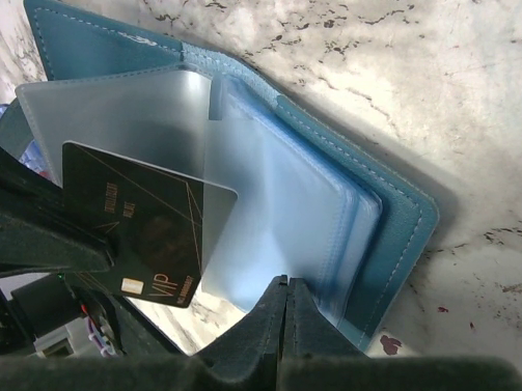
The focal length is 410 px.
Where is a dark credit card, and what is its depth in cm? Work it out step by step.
Position in the image: (144, 206)
Opposite edges: (70, 214), (201, 239)
Size in pixels = √((201 - 70)² + (239 - 214)²) = 133 px
Real size ≈ 4.7 cm
Depth = focal length · real size / size in pixels = 410 · 4.7 / 133 = 14.5 cm
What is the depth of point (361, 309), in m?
0.132
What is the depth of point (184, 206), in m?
0.144
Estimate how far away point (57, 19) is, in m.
0.137
